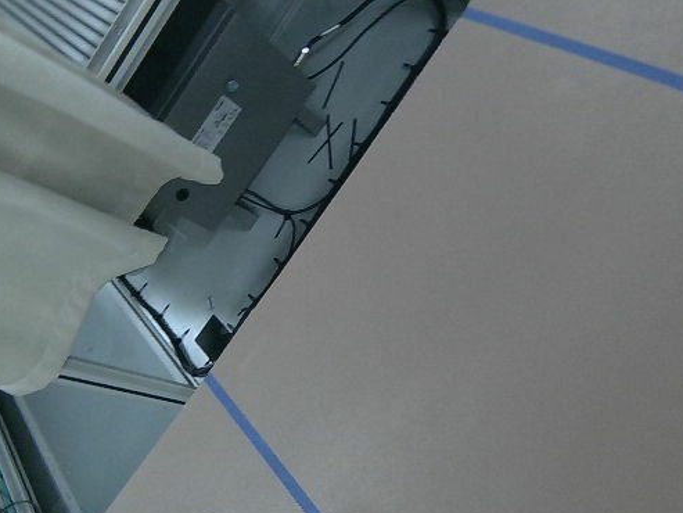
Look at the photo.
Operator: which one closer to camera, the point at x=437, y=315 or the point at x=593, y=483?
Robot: The point at x=593, y=483.
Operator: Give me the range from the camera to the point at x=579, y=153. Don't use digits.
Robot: Nineteen inches.
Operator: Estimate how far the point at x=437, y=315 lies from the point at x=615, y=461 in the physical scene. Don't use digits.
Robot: Six inches.
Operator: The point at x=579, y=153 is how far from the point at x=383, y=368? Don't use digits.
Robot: Eight inches.
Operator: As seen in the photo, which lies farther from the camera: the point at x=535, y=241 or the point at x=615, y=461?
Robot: The point at x=535, y=241.
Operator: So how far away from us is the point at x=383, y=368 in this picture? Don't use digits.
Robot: Nineteen inches.
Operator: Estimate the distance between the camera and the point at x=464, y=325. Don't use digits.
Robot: Eighteen inches.
